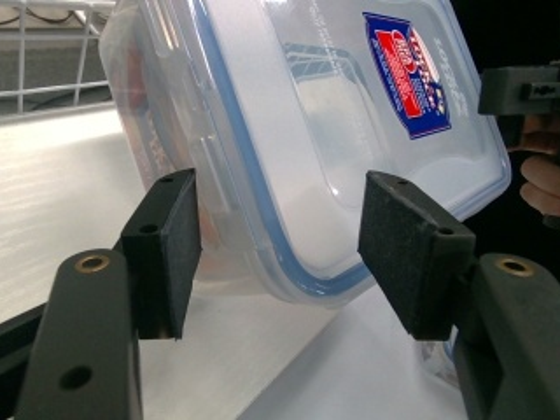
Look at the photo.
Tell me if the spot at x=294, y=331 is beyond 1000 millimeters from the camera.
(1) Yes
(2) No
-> (2) No
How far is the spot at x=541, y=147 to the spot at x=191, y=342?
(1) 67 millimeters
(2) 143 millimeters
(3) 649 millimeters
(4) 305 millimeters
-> (4) 305 millimeters
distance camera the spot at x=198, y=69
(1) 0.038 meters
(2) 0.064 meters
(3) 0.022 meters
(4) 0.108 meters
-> (4) 0.108 meters
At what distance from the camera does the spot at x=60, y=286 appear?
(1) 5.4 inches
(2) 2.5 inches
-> (2) 2.5 inches
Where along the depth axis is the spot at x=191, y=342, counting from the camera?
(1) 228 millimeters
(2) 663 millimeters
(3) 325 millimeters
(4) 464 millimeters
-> (3) 325 millimeters
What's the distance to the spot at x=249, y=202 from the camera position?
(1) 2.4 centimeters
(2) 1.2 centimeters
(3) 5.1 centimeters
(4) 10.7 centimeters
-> (4) 10.7 centimeters
